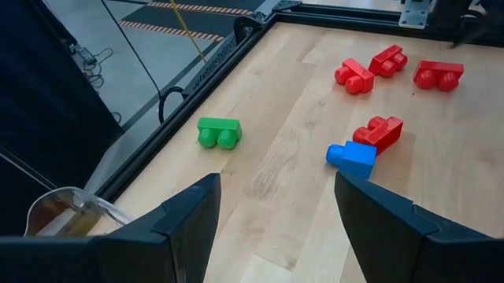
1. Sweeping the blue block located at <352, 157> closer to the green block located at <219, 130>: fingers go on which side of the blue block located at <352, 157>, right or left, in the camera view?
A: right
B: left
A: right
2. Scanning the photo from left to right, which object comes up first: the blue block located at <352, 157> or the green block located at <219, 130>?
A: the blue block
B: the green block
B: the green block
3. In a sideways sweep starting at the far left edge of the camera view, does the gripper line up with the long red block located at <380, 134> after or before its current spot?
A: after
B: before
A: after
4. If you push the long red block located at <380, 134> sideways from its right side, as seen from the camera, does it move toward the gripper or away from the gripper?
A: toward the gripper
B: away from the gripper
A: toward the gripper
